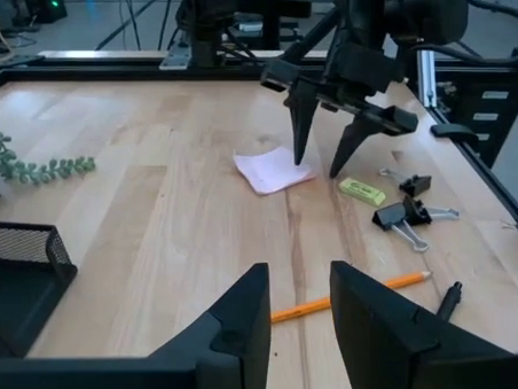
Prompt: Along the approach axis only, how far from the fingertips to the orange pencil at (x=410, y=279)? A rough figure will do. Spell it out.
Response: One hundred seventy-five millimetres

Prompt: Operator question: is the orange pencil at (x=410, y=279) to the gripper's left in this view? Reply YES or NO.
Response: NO

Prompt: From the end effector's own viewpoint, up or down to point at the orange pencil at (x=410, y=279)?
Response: Down

